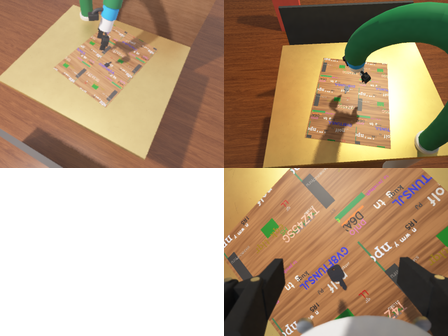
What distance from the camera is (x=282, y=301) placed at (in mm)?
279

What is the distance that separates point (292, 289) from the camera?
0.275 m

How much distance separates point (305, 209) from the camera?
0.870 feet

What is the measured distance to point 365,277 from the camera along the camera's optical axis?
10.03 inches

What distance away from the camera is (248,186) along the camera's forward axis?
282mm

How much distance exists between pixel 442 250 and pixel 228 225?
362 mm

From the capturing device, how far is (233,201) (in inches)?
11.36

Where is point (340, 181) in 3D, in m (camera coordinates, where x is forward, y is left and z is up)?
(0.254, -0.007, 0.114)

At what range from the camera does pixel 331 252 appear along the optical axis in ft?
0.858

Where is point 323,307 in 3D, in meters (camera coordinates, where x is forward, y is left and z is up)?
(0.268, 0.020, -0.091)

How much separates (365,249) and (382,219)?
5.1 cm

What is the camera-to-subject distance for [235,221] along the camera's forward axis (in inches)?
11.39

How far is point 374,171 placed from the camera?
0.805 feet

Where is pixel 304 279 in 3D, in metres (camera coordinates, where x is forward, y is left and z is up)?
(0.271, 0.053, -0.047)
